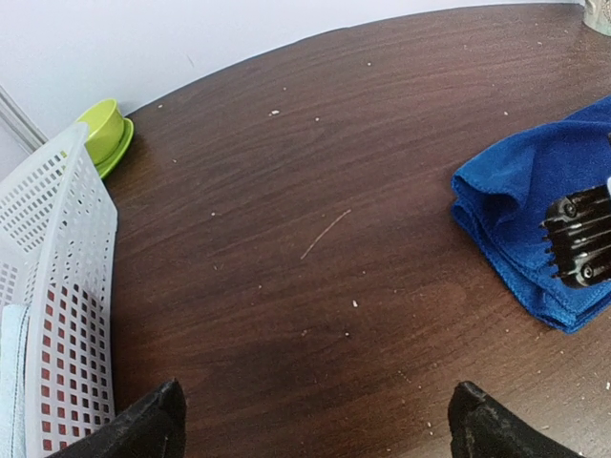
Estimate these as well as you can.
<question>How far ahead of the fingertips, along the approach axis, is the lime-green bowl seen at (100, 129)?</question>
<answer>About 29.4 cm, forward only.</answer>
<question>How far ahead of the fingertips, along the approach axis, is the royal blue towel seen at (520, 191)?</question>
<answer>About 12.8 cm, forward only.</answer>
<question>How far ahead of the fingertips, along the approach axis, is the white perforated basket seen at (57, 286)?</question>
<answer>About 7.4 cm, forward only.</answer>
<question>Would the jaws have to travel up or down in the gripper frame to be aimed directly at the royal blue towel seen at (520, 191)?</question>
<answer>Shift up.</answer>
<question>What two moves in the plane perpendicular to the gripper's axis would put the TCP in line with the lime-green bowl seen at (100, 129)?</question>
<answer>Move the gripper 27.5 cm left and 7.7 cm up.</answer>
